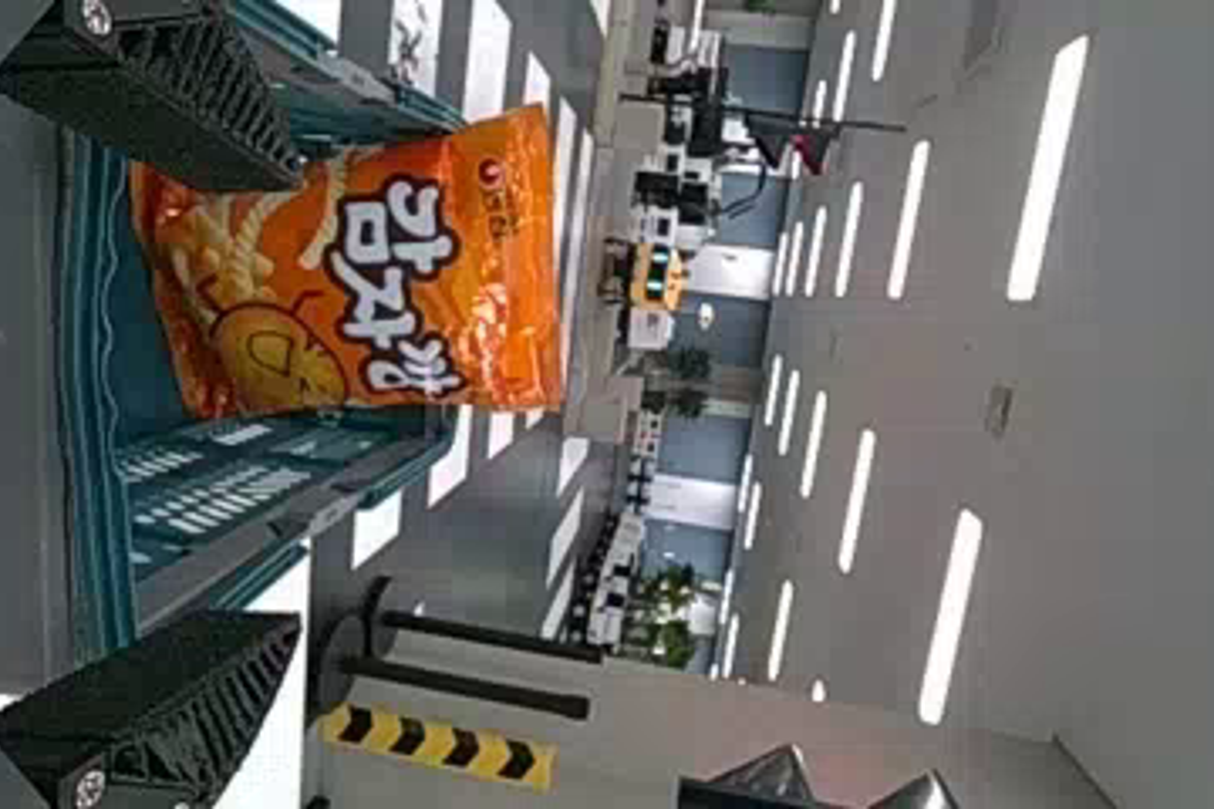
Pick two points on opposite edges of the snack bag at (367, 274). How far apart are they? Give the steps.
Physical span ≈ 21.7 cm
Endpoints: (158, 296), (550, 256)
Apparent span = √((550 - 158)² + (296 - 256)²) = 394 px
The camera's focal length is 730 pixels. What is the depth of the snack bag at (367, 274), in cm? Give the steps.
Depth = focal length × physical span / apparent span = 730 × 21.7 / 394 = 40.2 cm
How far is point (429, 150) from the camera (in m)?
0.38
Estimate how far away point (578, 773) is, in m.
2.37
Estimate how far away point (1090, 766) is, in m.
2.62
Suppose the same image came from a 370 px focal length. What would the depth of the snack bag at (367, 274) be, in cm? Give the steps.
Depth = focal length × physical span / apparent span = 370 × 21.7 / 394 = 20.4 cm
